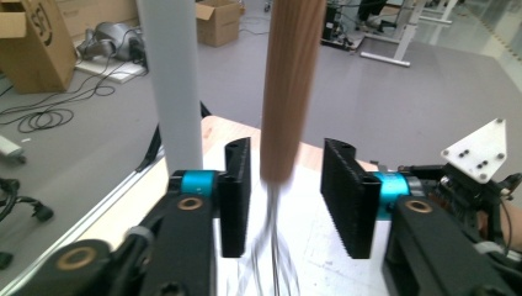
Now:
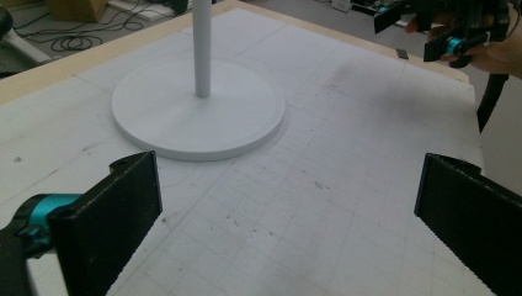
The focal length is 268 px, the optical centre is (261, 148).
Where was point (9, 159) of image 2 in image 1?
out of view
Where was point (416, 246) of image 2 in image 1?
out of view
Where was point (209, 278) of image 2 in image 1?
out of view
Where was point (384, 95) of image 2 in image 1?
[379, 263]
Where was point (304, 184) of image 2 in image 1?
out of view
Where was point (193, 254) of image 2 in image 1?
out of view
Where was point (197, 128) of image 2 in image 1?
out of view
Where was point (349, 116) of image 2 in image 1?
out of view
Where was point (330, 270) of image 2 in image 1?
out of view
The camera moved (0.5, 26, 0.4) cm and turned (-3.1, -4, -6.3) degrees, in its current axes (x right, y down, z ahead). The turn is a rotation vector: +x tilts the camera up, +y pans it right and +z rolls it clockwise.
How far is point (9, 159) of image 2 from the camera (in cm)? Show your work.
Same point in image 1: out of view, so can't triangulate
Depth ≈ 24.2 cm
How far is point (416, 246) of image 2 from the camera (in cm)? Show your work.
Same point in image 1: out of view, so can't triangulate
Depth ≈ 23.1 cm
